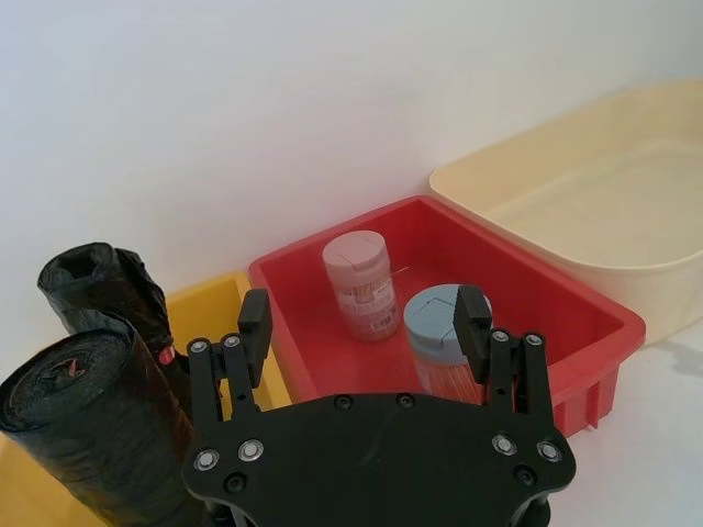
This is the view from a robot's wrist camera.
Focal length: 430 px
viewer distance to the garbage bag at [89, 429]:
13.5 centimetres.
depth reading for the yellow bin at [214, 302]:
37.9 centimetres.
camera range to the spot at [305, 311]:
40.9 centimetres.
